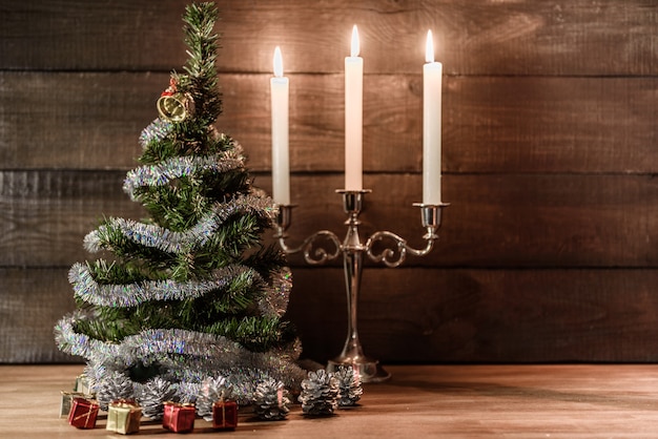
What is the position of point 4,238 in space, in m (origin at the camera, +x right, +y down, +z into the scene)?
(-0.48, 0.03, 1.22)

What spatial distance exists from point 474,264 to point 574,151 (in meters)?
0.22

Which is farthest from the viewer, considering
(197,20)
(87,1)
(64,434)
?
(87,1)

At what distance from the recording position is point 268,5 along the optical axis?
1.22 metres

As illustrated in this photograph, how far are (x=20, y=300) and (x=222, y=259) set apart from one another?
421 mm

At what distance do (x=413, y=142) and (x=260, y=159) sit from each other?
229 millimetres

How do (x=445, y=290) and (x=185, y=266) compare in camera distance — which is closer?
(x=185, y=266)

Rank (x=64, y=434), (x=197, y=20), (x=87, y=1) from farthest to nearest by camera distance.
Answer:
(x=87, y=1)
(x=197, y=20)
(x=64, y=434)

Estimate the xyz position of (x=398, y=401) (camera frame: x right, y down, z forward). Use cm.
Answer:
(8, 21, 97)

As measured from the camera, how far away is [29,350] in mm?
1218

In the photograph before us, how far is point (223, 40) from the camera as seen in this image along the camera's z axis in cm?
122

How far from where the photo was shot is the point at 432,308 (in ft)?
4.04

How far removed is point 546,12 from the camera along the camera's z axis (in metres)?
1.22

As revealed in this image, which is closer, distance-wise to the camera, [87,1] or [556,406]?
[556,406]

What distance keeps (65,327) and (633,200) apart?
820mm

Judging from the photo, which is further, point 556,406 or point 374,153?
point 374,153

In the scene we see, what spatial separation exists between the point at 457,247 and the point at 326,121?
0.27 m

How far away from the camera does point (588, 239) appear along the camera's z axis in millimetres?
1229

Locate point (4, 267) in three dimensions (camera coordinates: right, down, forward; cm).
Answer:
(-48, 7, 122)

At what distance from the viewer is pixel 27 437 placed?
32.3 inches

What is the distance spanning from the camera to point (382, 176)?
4.02 ft

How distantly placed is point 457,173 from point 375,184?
0.12 m

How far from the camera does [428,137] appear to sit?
1.05m
